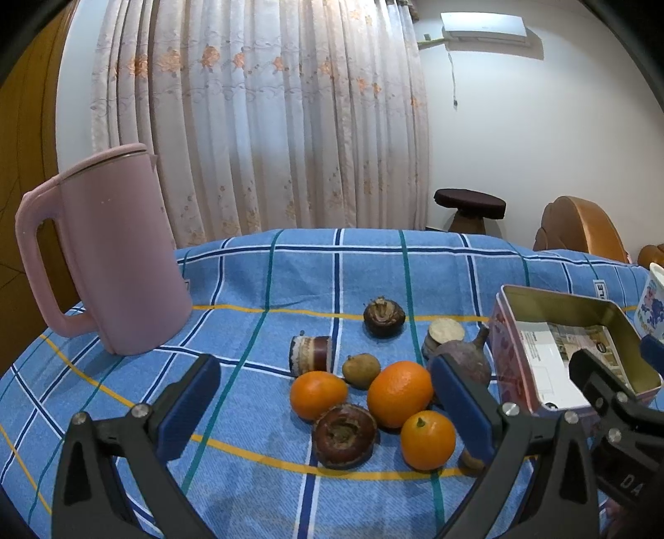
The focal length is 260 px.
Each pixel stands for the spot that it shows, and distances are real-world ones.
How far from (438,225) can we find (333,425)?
8.526 feet

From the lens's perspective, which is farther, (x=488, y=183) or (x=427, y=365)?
(x=488, y=183)

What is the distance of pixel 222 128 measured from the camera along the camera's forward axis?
0.75 m

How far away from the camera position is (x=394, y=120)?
1.58 metres

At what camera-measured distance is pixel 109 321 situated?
0.643 feet

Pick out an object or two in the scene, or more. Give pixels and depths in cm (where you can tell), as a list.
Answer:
- small tan fruit (361, 370): 17.9 cm
- purple root (465, 361)
- pink kettle (112, 257): 18.0 cm

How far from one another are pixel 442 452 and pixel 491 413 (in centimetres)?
7.1

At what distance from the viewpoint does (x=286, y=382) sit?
0.19 metres

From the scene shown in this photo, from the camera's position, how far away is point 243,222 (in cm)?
100.3

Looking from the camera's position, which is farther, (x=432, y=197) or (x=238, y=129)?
(x=432, y=197)

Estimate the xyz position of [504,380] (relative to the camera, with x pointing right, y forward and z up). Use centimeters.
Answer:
(14.5, 15.6, -7.8)

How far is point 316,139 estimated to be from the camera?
3.670ft

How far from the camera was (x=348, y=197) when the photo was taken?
4.575ft

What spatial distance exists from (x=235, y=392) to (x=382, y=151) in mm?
1767

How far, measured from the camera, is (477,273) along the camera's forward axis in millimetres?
252

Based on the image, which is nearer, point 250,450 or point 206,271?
point 250,450

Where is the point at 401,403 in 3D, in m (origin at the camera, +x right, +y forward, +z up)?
(0.047, 0.136, -0.072)

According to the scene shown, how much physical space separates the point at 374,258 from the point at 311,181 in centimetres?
105.6
